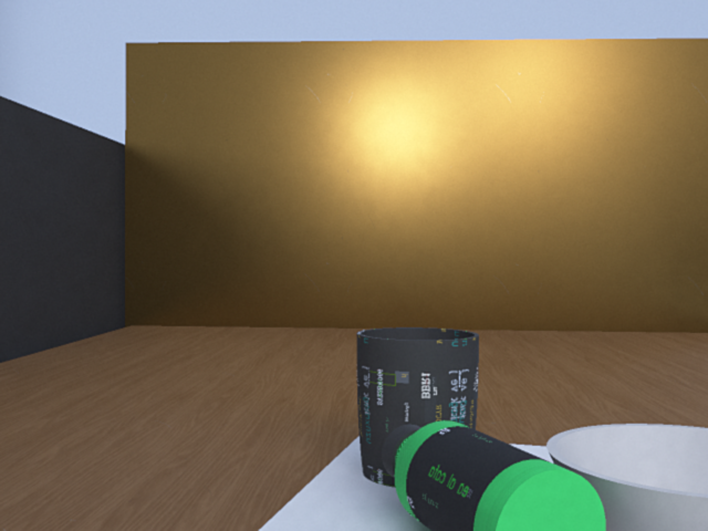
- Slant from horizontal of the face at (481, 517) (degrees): 75°
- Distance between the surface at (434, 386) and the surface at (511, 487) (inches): 5.4 inches
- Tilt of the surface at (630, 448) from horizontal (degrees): 60°
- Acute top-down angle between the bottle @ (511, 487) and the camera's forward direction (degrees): 21°
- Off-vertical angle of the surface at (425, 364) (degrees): 0°
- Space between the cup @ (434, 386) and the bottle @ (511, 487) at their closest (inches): 0.4 inches
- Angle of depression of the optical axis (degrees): 1°
